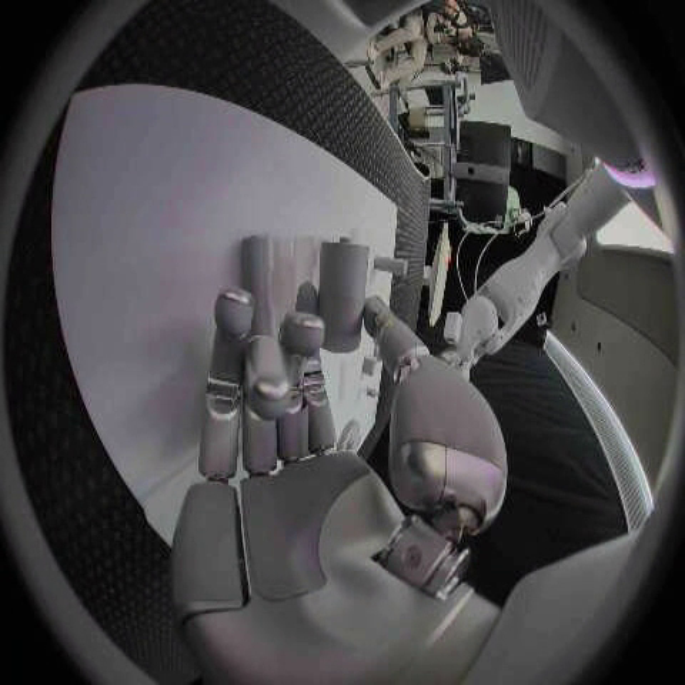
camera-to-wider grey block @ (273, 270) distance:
0.111 m
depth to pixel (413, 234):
0.420 m
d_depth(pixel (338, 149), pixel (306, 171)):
0.026 m
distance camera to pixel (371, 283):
0.247 m
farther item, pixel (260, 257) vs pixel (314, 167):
pixel (314, 167)
